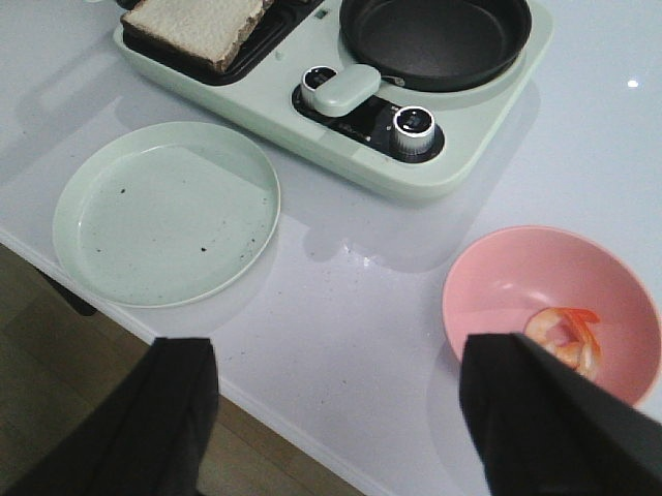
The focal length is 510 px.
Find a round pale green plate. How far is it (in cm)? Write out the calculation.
Position in the image: (167, 214)
Opposite edges: (55, 214), (278, 214)
Span in the image = 278 - 55 = 223 px
Real span ≈ 18.3 cm
Depth = focal length * real span / span in the image = 510 * 18.3 / 223 = 41.9 cm
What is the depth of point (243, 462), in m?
1.051
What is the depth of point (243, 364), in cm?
37.2
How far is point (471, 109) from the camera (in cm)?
41.7
